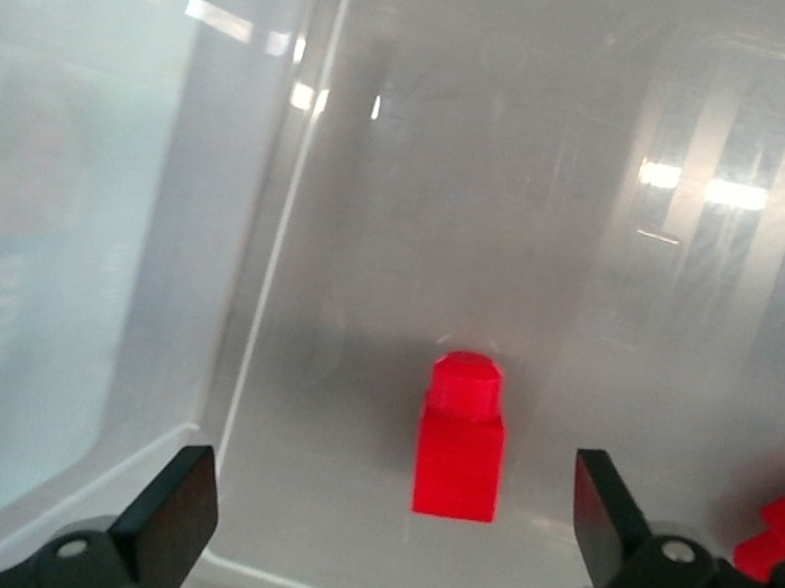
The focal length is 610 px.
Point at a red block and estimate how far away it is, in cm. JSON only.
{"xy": [462, 432], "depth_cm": 21.8}
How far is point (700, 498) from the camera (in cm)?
25.4
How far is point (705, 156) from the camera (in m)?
0.238
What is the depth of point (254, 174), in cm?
24.7
